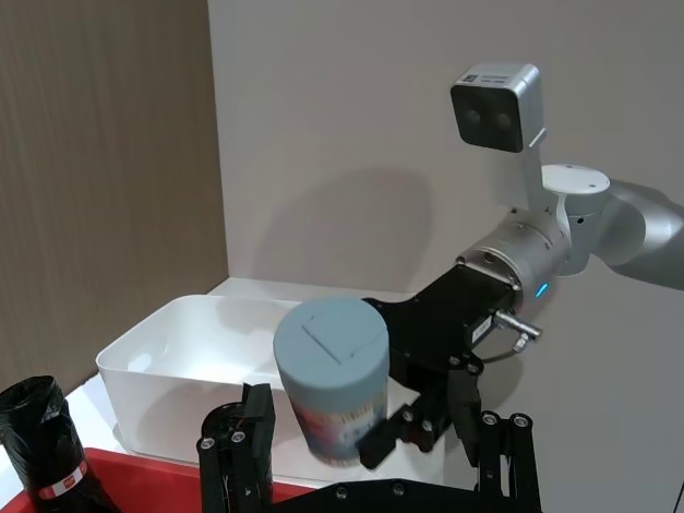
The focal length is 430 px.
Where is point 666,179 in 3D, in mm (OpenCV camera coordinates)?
(570, -135, 745)

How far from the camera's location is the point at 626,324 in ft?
2.75

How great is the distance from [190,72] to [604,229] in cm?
73.3

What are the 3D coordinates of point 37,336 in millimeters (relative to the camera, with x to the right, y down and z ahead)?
(-375, 99, 527)

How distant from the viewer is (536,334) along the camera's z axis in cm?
25.5

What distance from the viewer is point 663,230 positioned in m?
0.35

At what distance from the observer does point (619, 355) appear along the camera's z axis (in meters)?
0.86

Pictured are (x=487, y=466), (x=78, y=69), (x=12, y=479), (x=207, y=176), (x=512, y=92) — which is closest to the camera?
(x=487, y=466)

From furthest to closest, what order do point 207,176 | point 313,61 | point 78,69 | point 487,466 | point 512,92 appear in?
point 207,176 → point 313,61 → point 78,69 → point 512,92 → point 487,466

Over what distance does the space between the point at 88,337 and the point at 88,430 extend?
14.5cm

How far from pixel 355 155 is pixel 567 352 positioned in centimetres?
59.4

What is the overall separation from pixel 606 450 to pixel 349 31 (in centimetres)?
101.3

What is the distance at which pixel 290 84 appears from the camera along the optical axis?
83.4cm

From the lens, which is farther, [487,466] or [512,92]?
[512,92]

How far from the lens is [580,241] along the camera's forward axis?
0.34 metres

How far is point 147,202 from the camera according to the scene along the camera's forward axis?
0.70 metres

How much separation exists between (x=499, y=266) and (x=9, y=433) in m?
0.36

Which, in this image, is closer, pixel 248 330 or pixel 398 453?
pixel 398 453

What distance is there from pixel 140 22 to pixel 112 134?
186 mm

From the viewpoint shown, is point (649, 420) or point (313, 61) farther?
point (649, 420)

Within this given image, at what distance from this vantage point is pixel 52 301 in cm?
54.6

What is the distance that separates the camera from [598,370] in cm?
88.0

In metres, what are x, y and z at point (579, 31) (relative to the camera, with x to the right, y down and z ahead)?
(0.397, -0.376, 0.704)
